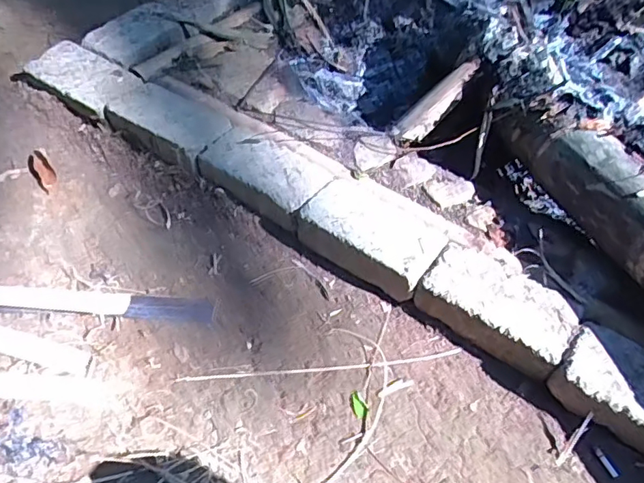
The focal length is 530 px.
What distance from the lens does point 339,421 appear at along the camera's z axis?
67.8 centimetres

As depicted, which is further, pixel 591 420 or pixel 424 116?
pixel 424 116

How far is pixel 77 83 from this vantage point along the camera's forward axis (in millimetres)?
994

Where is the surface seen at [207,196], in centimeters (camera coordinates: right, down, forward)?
(-19.1, -7.5, 90.5)

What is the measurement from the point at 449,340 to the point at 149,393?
0.412m

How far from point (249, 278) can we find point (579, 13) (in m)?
1.012

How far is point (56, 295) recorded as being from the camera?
78.9 cm

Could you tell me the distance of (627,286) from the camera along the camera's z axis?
0.721 m

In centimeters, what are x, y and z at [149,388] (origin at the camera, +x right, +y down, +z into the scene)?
(-22.2, 19.0, 70.5)

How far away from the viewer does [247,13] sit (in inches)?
47.45

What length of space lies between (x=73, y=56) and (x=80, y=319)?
1.789 feet

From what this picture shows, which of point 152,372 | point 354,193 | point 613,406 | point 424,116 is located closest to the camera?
point 613,406

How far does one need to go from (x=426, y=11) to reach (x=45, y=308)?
104.8 cm

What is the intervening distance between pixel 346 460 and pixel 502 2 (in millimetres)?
916

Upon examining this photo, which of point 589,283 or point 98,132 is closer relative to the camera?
point 589,283

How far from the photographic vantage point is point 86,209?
2.939 ft

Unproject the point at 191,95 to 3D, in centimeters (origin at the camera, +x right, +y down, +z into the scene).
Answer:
(-23.9, -26.8, 100.1)

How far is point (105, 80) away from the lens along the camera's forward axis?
0.997m

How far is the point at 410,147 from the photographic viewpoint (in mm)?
1000

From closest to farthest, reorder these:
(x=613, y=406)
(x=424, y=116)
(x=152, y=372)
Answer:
1. (x=613, y=406)
2. (x=152, y=372)
3. (x=424, y=116)

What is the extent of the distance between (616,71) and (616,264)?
0.578m

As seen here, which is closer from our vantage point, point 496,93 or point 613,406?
point 613,406

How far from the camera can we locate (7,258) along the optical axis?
83.1cm
